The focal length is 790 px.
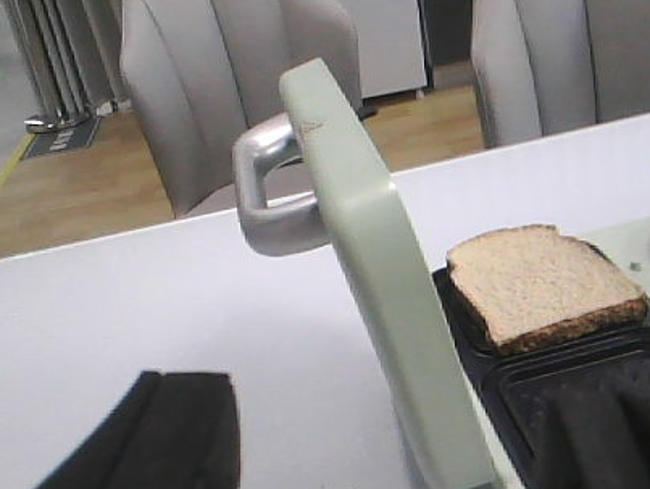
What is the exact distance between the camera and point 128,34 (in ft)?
5.11

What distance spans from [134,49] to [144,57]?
0.075ft

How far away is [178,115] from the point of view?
161.8cm

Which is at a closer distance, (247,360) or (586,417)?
(586,417)

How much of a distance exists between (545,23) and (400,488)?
1046mm

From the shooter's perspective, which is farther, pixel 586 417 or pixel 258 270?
pixel 258 270

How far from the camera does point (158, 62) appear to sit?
1.58 metres

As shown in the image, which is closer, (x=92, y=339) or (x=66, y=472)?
(x=66, y=472)

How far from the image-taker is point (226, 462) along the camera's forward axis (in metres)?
0.11

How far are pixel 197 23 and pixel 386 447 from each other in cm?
130.8

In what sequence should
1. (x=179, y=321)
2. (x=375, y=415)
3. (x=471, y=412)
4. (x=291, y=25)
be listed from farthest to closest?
(x=291, y=25) → (x=179, y=321) → (x=375, y=415) → (x=471, y=412)

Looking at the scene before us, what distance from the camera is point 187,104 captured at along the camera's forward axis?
1.65 metres

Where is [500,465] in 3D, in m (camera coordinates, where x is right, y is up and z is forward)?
(0.093, -0.116, 0.411)

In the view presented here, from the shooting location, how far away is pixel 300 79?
46.5cm

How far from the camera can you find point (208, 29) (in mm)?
1672

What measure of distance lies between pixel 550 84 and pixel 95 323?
3.046 feet

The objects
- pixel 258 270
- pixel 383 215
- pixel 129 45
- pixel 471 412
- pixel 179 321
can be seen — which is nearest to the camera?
pixel 383 215

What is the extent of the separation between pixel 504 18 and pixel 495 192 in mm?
575

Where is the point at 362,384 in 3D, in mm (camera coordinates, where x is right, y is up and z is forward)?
(28, -105, 590)

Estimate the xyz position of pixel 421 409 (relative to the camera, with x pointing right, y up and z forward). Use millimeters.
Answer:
(40, -69, 328)

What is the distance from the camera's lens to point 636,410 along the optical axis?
0.322 feet

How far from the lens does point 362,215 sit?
0.30 metres

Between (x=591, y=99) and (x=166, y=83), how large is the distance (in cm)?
81.5
